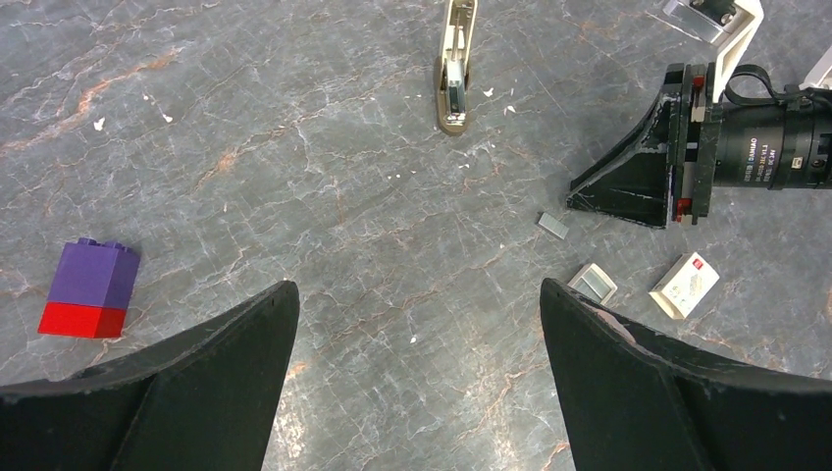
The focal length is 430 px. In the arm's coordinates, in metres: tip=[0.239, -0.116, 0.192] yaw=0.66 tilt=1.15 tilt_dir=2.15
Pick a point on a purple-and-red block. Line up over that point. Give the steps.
Purple-and-red block: pixel (87, 299)
Going straight down, the gripper lands at: (381, 322)
Offset right in the picture ≈ -0.186 m
Offset up in the picture ≈ 0.011 m
Picture right, in the arm's axes = (cos(yaw), sin(yaw)) = (cos(0.66), sin(0.66)) = (0.790, 0.613)
Picture up, in the arm's axes = (-sin(yaw), cos(yaw)) = (-0.613, 0.790)
Move = offset right * picture right + offset up * picture up = -0.186 * (0.790, 0.613) + 0.011 * (-0.613, 0.790) = (-0.154, -0.105) m
Goal = tip + move = (0.239, -0.116) + (-0.154, -0.105) = (0.085, -0.221) m
Length of the move = sqrt((-0.154)^2 + (-0.105)^2) = 0.186 m
Lined up before moving (within 0.02 m)? 0.186 >= 0.02, so no
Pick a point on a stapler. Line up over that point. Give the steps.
Stapler: pixel (451, 73)
Going straight down, the gripper lands at: (381, 322)
Offset right in the picture ≈ 0.054 m
Offset up in the picture ≈ 0.203 m
Picture right, in the arm's axes = (cos(yaw), sin(yaw)) = (cos(0.66), sin(0.66)) = (0.790, 0.613)
Picture up, in the arm's axes = (-sin(yaw), cos(yaw)) = (-0.613, 0.790)
Move = offset right * picture right + offset up * picture up = 0.054 * (0.790, 0.613) + 0.203 * (-0.613, 0.790) = (-0.082, 0.193) m
Goal = tip + move = (0.239, -0.116) + (-0.082, 0.193) = (0.157, 0.077) m
Length of the move = sqrt((-0.082)^2 + 0.193^2) = 0.210 m
Lined up before moving (within 0.02 m)? 0.210 >= 0.02, so no
